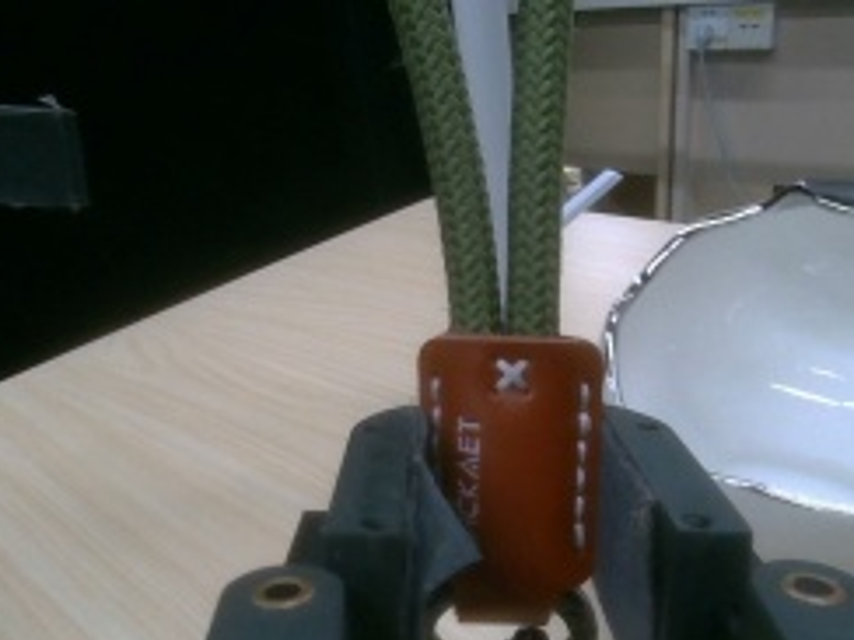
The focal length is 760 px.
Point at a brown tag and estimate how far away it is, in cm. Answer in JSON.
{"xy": [512, 386], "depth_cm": 7.8}
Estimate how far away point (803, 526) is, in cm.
19.1
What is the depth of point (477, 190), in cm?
7.8
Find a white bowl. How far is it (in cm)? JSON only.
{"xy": [848, 340], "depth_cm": 27.0}
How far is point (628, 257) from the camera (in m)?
0.525
